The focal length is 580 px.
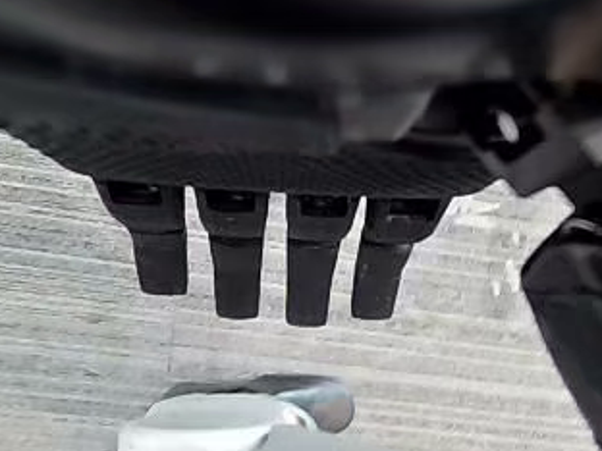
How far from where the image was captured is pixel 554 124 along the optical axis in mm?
60

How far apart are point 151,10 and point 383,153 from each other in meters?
0.031

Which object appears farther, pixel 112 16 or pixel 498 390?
pixel 498 390

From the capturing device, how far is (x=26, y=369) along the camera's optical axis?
59.1 centimetres

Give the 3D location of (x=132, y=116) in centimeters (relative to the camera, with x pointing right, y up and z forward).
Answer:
(-1.8, 1.1, 6.6)

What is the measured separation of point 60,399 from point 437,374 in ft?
1.302

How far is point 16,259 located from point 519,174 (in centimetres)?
61.6

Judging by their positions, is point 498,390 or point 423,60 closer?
point 423,60

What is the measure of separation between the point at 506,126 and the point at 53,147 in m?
0.058

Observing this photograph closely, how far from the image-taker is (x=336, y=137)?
0.216 ft

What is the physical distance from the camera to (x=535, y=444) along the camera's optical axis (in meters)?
0.617

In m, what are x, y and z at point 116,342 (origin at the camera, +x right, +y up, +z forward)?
(-0.188, -0.120, 0.596)

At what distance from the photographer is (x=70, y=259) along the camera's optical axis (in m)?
0.602

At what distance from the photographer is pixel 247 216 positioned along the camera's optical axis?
0.127 metres

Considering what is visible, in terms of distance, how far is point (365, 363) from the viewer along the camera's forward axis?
617 millimetres

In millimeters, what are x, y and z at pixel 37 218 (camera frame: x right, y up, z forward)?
(-262, 4, 604)

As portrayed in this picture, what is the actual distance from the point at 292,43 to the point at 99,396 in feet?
1.991

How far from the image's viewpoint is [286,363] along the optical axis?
0.609 m

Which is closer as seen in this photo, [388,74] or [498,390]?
[388,74]

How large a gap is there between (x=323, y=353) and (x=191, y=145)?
563 mm

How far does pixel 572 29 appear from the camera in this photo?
0.050 meters
